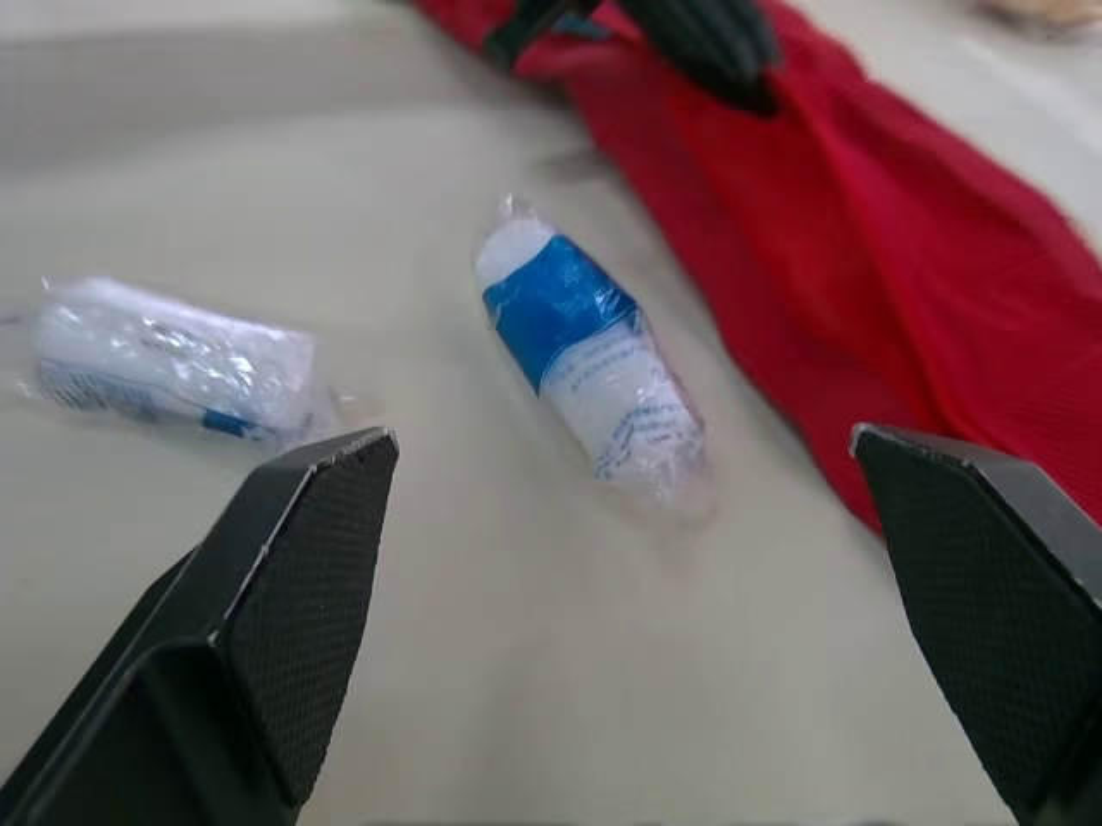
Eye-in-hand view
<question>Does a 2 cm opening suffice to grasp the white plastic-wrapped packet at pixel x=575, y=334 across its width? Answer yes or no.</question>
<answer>no</answer>
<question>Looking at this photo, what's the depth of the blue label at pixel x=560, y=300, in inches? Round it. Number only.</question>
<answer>7</answer>
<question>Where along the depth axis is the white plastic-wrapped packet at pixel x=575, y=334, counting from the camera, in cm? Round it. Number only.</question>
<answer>18</answer>
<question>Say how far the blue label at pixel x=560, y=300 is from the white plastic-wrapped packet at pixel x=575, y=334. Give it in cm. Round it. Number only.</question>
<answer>1</answer>
